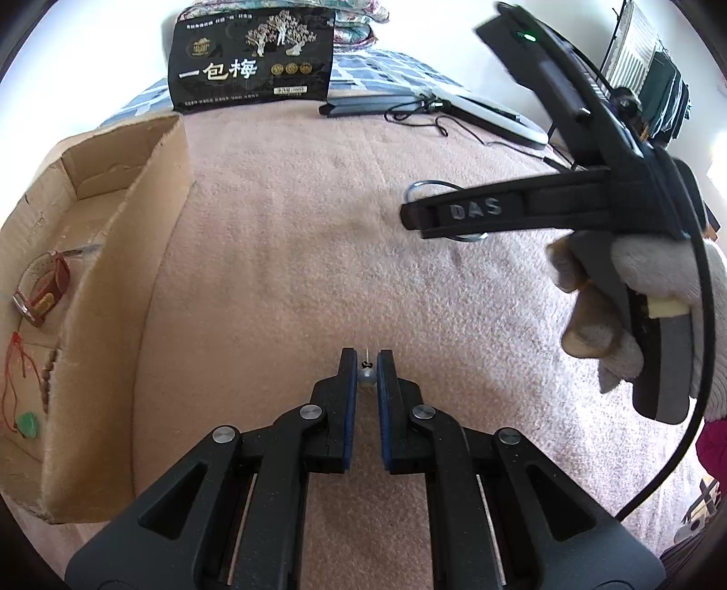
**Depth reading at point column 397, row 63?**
78.2 centimeters

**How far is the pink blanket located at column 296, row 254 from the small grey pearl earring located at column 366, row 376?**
8.6 centimeters

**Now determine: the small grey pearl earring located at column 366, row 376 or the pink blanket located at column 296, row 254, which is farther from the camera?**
The pink blanket

